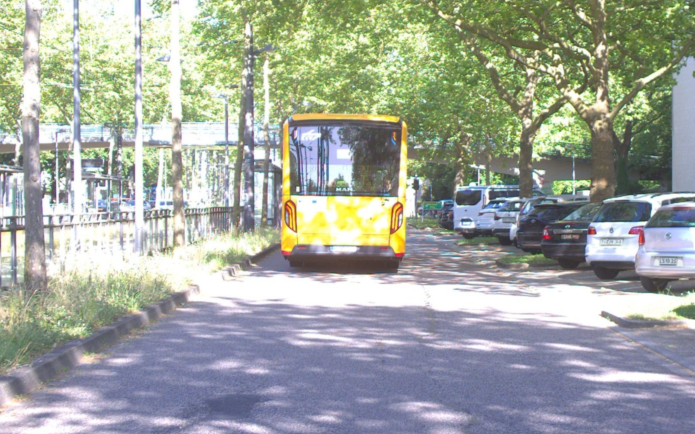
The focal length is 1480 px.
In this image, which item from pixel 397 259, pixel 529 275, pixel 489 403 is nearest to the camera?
pixel 489 403

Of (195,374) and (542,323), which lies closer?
(195,374)

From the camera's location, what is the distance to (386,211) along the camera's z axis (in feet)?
96.5

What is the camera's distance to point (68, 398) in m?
10.9

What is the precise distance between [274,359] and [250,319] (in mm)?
4564

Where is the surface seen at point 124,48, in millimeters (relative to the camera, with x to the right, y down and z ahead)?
(-11376, -8528, 75789)

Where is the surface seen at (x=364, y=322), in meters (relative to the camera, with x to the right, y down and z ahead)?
(0.21, 1.27, 17.96)

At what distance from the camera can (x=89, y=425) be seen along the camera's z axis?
32.0ft

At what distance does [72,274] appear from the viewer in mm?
19236

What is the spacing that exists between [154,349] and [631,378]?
4.64 m

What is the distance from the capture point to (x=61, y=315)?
1461cm

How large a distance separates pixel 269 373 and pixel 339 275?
15423 millimetres

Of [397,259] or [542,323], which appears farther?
[397,259]

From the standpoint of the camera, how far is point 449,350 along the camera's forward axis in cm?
1493

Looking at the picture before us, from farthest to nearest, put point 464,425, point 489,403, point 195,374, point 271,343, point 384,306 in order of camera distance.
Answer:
1. point 384,306
2. point 271,343
3. point 195,374
4. point 489,403
5. point 464,425

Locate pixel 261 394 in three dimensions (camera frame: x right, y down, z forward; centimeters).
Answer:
(-66, 135, 1135)

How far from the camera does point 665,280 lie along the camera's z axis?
2368 centimetres

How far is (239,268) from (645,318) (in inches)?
477

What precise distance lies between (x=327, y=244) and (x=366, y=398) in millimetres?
18278

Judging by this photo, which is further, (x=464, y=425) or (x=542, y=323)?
(x=542, y=323)

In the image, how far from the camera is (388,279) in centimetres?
2692

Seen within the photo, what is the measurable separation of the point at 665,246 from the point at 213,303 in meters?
7.38

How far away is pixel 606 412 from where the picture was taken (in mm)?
10665
